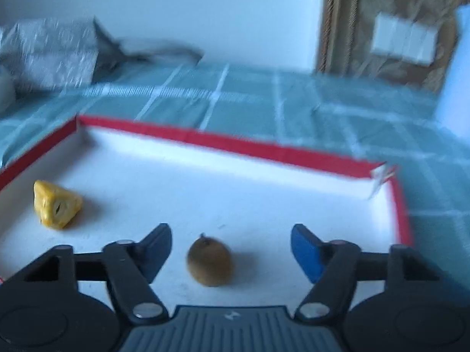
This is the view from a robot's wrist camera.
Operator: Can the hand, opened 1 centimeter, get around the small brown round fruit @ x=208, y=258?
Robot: no
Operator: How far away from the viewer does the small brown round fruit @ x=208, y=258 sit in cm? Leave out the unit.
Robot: 15.7
